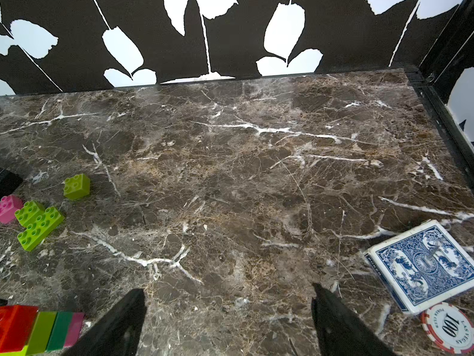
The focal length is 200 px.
Query: Say the move that gets the fingers lined up with the poker chip seen at 448,328. Use millimeters. A rough figure will do. Just the number. Use signs: + is right and up.
Result: 225, -127
Query: Please report the distance between the fingertips and the lime brick seen at 77,185. Use millimeters. A rough figure will do. Just the number.
Result: 352
Query: Moving forward 40 millimetres along where it's aimed, does the hand stay short of the blue card deck seen at 425,267?
Result: Yes
Query: Should the end effector go left or right so it's aligned with the pink brick seen at 6,208?
Result: left
